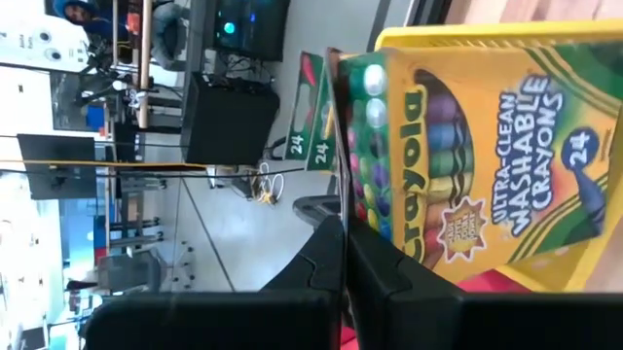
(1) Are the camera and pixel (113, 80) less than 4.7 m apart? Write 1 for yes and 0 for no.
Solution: 1
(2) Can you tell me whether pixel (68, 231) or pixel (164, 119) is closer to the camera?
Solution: Pixel (164, 119).
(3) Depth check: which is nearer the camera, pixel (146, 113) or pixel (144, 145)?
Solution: Pixel (146, 113).
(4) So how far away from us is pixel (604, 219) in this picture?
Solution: Roughly 0.12 m.
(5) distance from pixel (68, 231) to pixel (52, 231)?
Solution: Roughly 0.19 m.
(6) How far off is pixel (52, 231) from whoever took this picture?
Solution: Roughly 3.52 m.
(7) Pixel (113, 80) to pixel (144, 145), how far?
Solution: Roughly 0.59 m.
